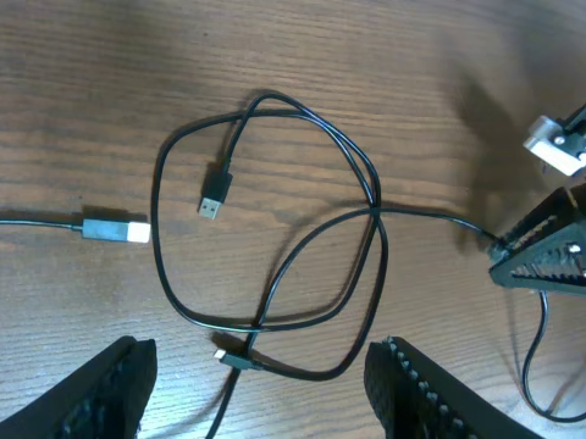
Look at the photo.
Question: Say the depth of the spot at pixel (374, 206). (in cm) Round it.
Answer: 33 cm

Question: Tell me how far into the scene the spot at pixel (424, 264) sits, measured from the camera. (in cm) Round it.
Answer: 35 cm

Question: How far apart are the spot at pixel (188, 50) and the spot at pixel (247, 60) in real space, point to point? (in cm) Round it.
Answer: 4 cm

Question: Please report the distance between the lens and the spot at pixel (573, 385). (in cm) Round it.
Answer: 43 cm

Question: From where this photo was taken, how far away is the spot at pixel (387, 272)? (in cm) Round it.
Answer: 33 cm

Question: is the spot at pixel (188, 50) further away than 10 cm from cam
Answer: yes

